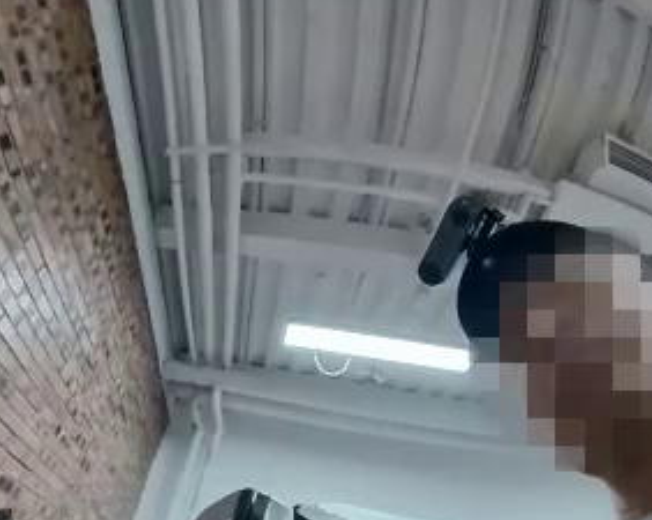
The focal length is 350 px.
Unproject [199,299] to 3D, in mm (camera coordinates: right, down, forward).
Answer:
(-827, 251, 2264)

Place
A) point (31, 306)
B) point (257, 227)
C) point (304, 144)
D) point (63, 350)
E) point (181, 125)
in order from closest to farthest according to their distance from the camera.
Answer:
point (31, 306), point (63, 350), point (181, 125), point (304, 144), point (257, 227)

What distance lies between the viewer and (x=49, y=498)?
916 millimetres

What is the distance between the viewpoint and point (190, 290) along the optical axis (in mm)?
2193

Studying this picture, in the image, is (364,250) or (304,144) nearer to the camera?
(304,144)

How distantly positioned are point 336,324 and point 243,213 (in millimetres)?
1225

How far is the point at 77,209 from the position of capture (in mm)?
1113

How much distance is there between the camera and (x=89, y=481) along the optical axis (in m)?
1.293

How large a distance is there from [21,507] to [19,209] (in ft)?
3.717

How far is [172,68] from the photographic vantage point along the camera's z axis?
1.397 metres

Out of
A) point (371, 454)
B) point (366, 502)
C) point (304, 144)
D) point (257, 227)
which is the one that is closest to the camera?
point (304, 144)

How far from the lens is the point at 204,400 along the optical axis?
264.7cm

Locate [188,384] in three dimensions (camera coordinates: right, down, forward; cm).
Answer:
(-116.9, 111.4, 283.2)

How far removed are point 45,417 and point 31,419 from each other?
3.61 inches

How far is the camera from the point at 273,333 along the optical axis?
3.029 meters

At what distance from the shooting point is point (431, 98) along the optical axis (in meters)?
1.992

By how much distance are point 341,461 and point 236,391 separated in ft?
3.901

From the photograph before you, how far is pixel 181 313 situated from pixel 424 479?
106.14 inches

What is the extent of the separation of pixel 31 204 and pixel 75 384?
0.827 metres

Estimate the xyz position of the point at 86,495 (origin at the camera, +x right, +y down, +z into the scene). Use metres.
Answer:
(-1.167, 1.263, 1.266)

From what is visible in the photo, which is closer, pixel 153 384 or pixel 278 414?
pixel 153 384

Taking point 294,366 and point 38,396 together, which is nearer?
point 38,396

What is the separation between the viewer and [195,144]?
158.8 cm
